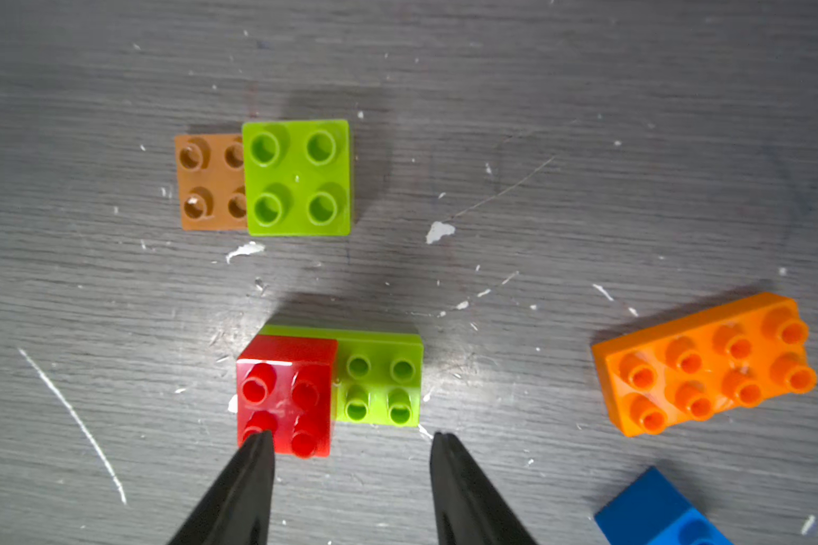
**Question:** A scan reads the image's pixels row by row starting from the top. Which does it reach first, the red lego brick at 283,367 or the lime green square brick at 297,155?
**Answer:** the lime green square brick

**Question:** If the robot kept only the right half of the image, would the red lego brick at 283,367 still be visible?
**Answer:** no

